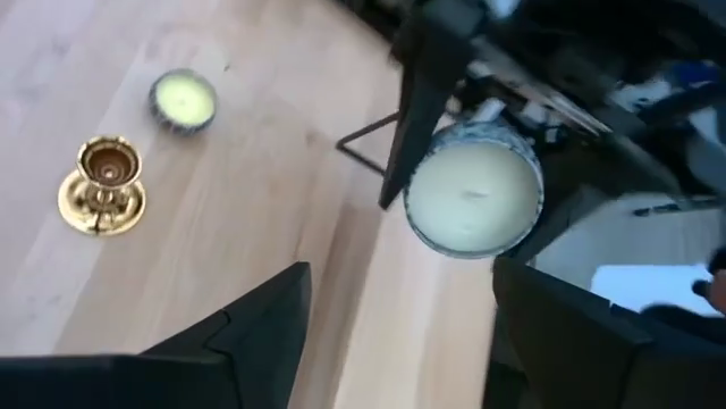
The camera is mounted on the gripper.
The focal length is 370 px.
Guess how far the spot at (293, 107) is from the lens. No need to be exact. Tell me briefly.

The spot at (293, 107) appears at a camera distance of 48 centimetres.

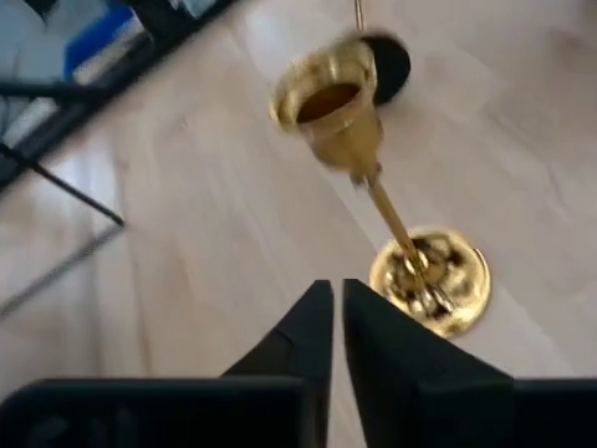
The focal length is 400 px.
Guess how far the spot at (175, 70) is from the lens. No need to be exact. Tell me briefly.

The spot at (175, 70) appears at a camera distance of 52 centimetres.

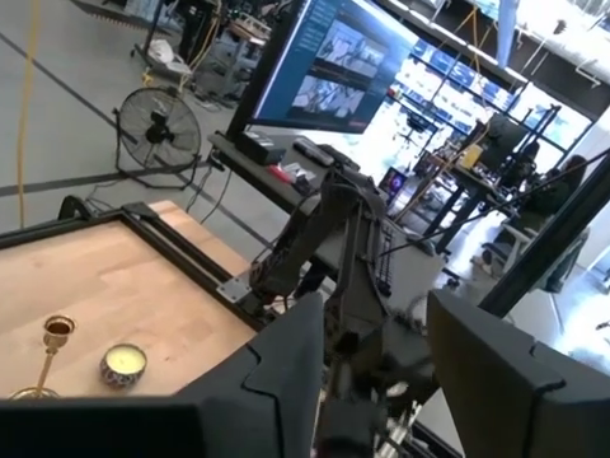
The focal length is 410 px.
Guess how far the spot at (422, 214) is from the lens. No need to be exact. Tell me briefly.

The spot at (422, 214) appears at a camera distance of 386 centimetres.

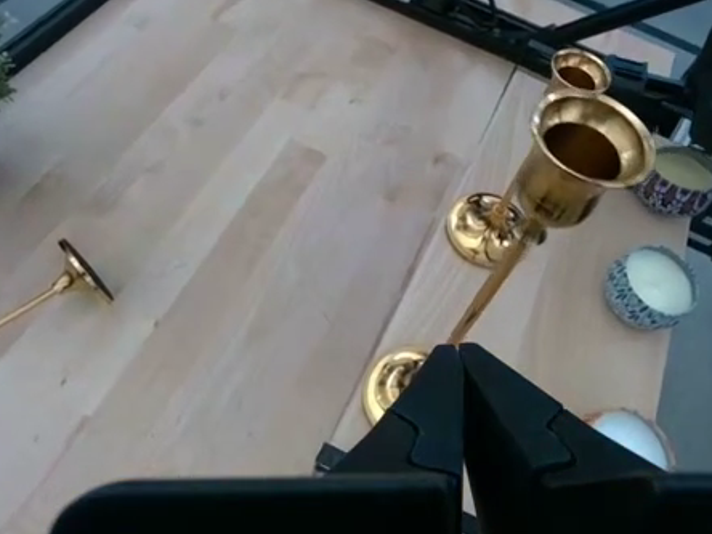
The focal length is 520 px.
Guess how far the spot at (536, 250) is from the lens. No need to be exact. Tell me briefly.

The spot at (536, 250) appears at a camera distance of 40 centimetres.

